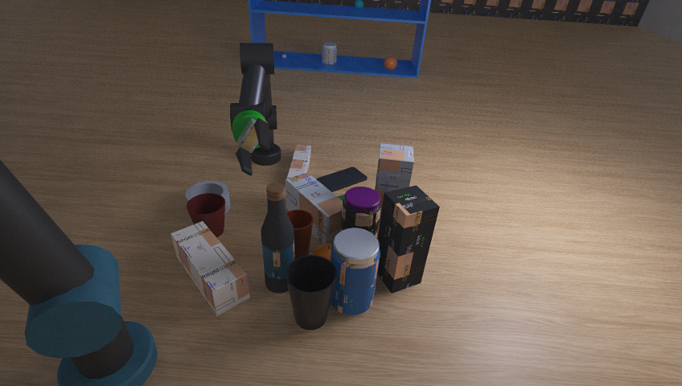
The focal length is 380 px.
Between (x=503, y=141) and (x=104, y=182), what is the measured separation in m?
1.264

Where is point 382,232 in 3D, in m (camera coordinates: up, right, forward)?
(-0.076, 0.081, 0.750)

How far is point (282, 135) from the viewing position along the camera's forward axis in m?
1.315

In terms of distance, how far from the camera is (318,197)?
877mm

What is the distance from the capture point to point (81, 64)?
1.802m

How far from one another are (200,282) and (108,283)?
0.214 m

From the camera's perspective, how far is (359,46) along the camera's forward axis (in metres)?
2.343

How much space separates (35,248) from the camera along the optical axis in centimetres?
42.9

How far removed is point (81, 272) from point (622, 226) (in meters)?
1.172

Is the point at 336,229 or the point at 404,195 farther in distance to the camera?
the point at 336,229

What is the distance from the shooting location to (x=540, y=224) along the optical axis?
3.223 ft

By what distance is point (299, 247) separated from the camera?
2.631 feet

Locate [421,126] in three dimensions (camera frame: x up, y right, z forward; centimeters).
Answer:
(24.7, 30.1, 143.4)

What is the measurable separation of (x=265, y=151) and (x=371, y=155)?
0.335 meters

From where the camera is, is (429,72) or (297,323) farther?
(429,72)

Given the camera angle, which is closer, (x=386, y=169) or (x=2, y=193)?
(x=2, y=193)

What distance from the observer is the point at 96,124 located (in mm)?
1312
